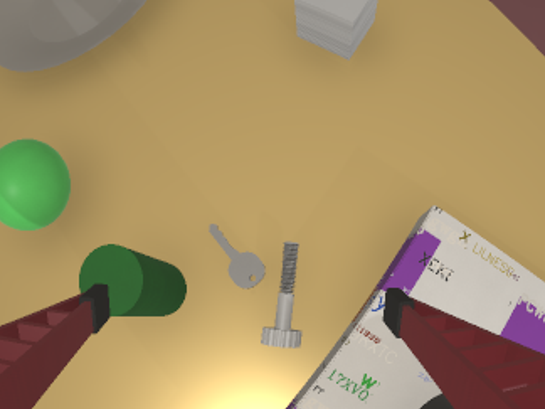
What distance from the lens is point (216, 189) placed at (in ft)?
0.92

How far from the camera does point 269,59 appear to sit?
30.3 centimetres

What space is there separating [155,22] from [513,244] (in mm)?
336

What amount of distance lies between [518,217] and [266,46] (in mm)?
229

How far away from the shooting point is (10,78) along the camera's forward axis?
12.94 inches

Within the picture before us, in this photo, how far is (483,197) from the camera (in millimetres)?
261

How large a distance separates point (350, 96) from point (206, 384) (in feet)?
0.73

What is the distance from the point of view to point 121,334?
0.855 feet

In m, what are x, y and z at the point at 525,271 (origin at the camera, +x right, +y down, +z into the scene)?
(0.151, 0.042, 0.212)

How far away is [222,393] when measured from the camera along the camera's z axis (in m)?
0.25

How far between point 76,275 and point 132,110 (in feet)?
0.44

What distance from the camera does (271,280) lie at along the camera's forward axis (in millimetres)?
262

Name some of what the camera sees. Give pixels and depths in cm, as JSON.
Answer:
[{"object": "cylinder", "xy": [133, 281], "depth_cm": 19.3}, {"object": "bolt", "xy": [285, 305], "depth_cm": 24.1}, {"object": "key", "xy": [239, 261], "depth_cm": 26.3}, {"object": "ball", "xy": [27, 184], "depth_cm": 23.2}, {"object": "cube", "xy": [337, 9], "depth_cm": 25.6}]

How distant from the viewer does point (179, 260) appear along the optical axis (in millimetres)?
271

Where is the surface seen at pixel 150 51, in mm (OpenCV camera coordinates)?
(-101, -128, 316)
